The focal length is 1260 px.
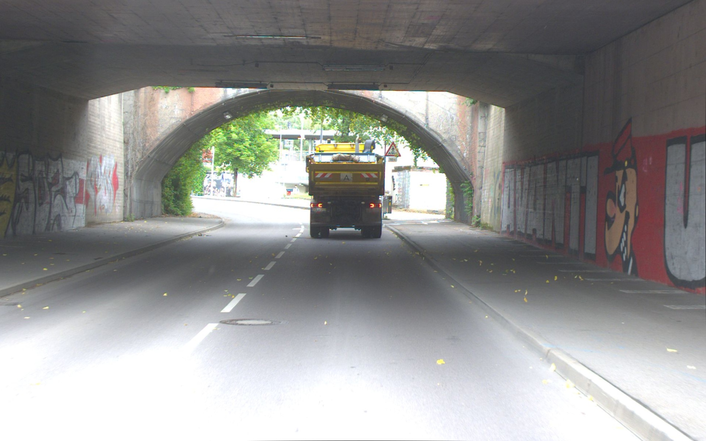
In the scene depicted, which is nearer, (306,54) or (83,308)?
(83,308)

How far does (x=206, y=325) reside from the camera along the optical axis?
15263 mm

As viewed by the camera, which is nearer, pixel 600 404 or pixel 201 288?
pixel 600 404

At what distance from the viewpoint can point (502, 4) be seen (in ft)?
67.0

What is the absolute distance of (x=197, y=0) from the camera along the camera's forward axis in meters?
20.8

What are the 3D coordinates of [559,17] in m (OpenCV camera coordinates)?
(3.66, -3.46, 22.10)

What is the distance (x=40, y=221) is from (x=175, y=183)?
988 inches

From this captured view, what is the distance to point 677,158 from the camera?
21231 millimetres

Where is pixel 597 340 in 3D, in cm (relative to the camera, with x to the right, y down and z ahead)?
(257, 129, 1310)

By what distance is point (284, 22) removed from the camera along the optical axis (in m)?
23.4

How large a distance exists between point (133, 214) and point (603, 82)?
26.5m

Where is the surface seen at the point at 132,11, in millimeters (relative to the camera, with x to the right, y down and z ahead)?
(-3879, -3601, 22364)

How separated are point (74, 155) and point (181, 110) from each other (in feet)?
43.1

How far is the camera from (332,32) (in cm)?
2525

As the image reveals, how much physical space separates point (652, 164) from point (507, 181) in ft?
76.2

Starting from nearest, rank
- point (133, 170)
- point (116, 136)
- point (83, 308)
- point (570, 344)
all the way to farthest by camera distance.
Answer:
point (570, 344) < point (83, 308) < point (116, 136) < point (133, 170)

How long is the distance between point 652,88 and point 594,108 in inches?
222

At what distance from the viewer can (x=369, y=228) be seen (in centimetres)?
4282

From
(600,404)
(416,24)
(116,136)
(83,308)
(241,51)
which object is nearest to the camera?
(600,404)

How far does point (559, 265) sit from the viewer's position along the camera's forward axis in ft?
91.1

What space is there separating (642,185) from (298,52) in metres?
9.28

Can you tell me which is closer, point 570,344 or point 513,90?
point 570,344

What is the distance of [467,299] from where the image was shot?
1963 centimetres
